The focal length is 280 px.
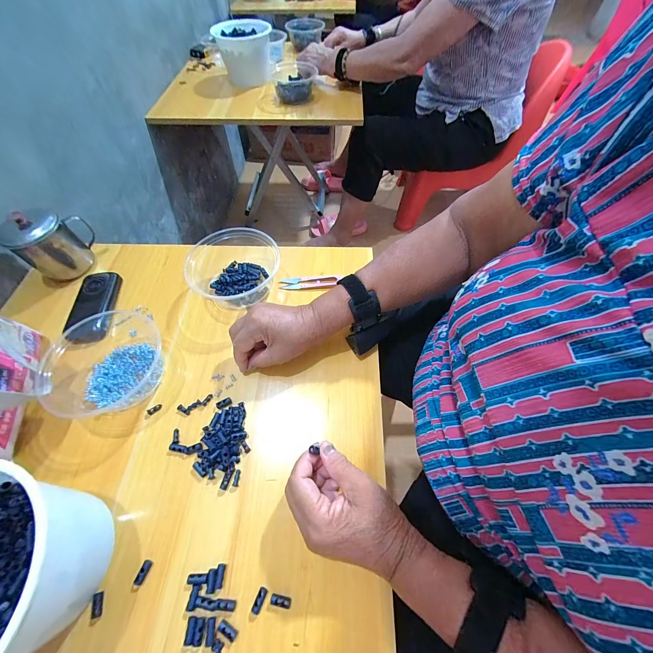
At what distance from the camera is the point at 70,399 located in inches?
14.32

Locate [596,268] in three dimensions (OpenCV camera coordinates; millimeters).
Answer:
(157, -34, 162)

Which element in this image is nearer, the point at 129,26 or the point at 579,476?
the point at 579,476

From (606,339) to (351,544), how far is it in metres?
0.235

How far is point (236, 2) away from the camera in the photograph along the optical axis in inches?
42.50

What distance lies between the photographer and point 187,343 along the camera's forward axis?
1.328 feet

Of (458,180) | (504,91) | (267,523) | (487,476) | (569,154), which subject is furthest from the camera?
(458,180)

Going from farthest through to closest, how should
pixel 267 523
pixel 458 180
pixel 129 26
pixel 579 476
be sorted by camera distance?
pixel 458 180, pixel 129 26, pixel 267 523, pixel 579 476

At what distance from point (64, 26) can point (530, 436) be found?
3.016 ft

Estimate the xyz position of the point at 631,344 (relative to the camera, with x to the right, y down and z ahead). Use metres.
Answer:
(0.147, 0.009, 0.135)

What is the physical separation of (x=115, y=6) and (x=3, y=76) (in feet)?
1.108

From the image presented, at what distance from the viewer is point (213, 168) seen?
116.8cm

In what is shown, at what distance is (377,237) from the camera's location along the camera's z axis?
122.5cm

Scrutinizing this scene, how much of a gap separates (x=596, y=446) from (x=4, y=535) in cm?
46.8

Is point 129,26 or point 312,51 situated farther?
point 312,51

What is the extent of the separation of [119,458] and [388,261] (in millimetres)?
397

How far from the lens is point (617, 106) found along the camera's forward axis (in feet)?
0.510

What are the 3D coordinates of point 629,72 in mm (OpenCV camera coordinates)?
(167, -140, 154)

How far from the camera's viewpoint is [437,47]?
702 mm

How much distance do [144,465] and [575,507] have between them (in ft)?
1.302

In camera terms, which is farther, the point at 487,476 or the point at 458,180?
the point at 458,180

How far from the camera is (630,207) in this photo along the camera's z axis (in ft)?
0.477

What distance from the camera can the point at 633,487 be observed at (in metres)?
0.136
